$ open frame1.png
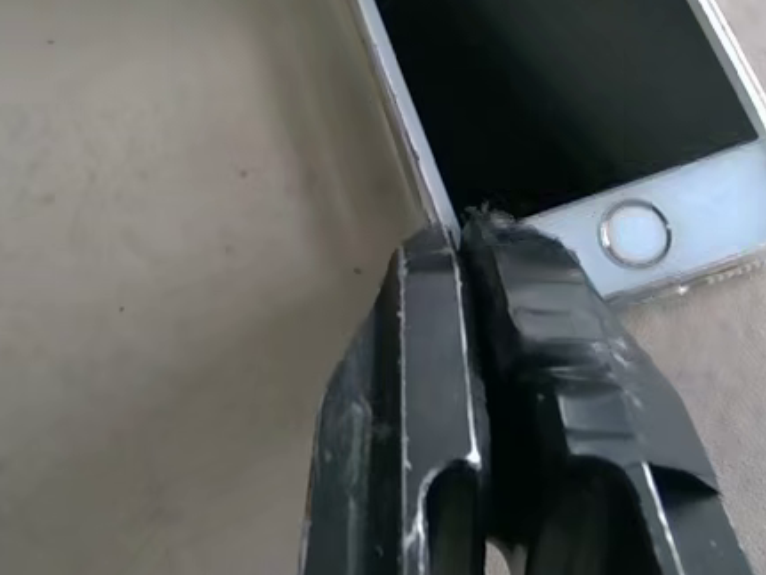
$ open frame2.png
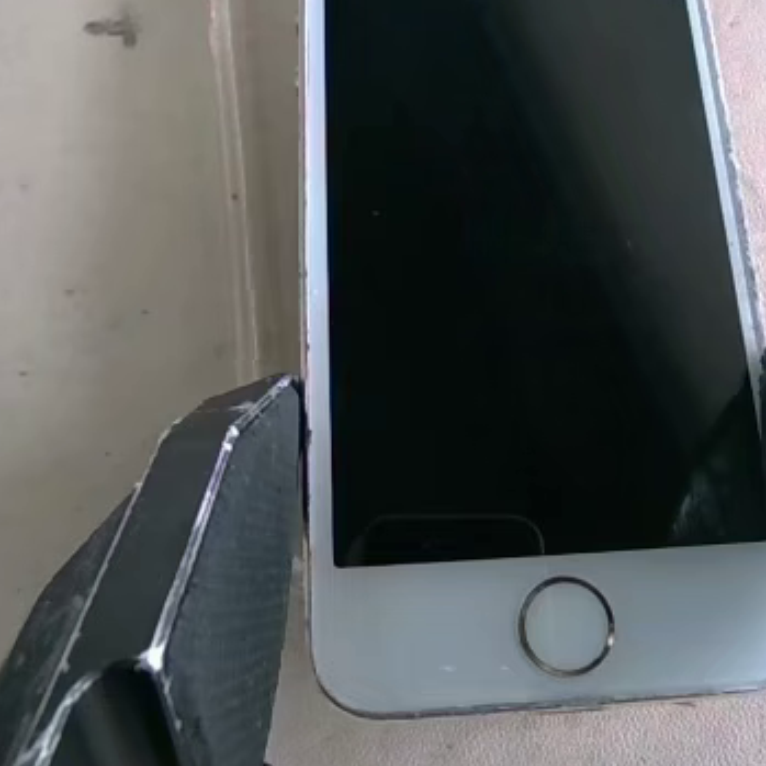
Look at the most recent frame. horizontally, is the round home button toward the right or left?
Right.
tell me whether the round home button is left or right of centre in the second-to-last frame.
Right.
